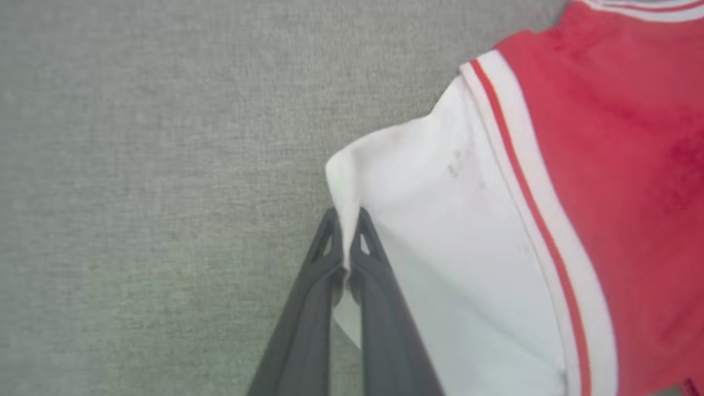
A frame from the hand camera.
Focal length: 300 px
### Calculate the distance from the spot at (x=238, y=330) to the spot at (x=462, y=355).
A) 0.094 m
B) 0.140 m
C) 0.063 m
A)

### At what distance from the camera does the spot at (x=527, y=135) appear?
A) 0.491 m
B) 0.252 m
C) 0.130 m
C)

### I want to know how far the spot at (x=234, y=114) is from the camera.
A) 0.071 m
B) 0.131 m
B)

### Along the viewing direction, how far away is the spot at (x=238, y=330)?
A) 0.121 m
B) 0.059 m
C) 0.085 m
A)

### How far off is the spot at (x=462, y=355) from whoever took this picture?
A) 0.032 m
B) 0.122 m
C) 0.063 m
B)

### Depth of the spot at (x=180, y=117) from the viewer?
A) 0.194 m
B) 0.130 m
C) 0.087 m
B)

